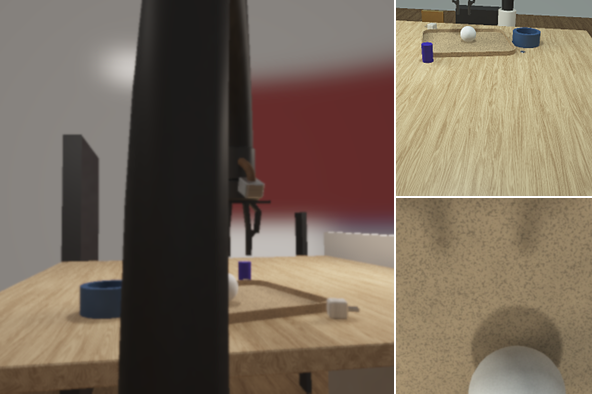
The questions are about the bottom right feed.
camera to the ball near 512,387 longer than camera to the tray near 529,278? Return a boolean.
False
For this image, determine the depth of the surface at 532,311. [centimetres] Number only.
21.2
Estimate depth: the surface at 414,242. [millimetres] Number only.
199
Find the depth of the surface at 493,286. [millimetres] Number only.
207
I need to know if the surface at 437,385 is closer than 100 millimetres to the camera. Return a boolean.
False
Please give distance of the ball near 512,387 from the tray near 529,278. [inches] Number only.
2.6
